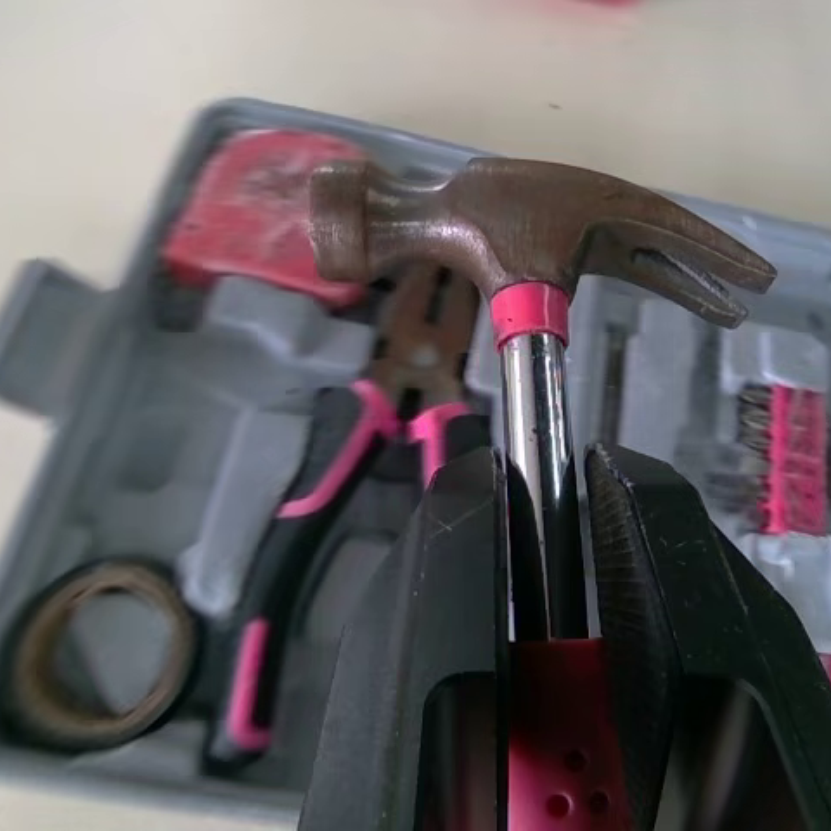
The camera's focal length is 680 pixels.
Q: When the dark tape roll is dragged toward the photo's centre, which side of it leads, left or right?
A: right
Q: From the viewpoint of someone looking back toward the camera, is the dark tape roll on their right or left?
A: right
